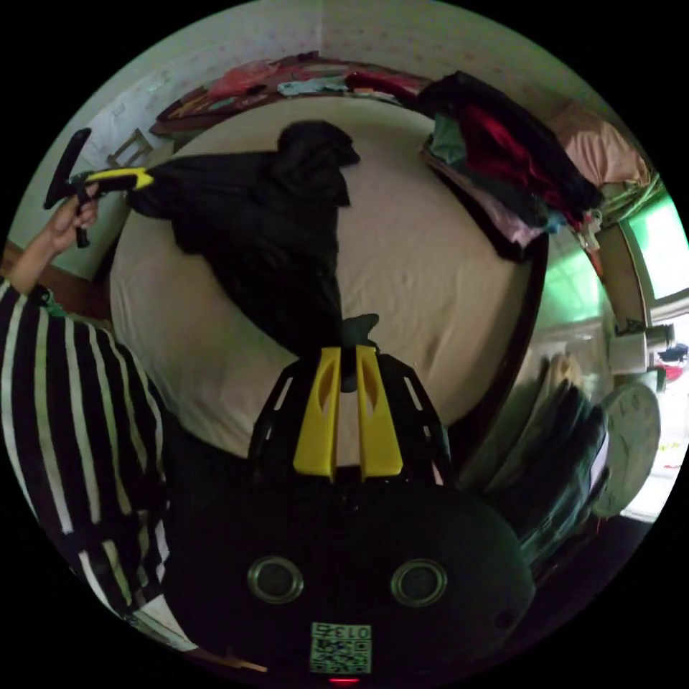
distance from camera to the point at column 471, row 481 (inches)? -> Approximately 8.1 in.
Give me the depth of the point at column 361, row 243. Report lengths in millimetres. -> The point at column 361, row 243 sits about 278 mm away.
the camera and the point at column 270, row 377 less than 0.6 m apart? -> yep
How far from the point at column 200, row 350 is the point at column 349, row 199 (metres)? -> Just about 0.337 m.
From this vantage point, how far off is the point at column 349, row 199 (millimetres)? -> That's 283 mm.
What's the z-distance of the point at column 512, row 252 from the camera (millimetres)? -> Looks like 275 mm.
